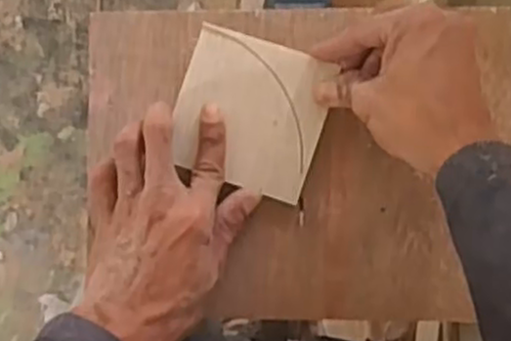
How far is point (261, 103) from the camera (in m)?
0.512
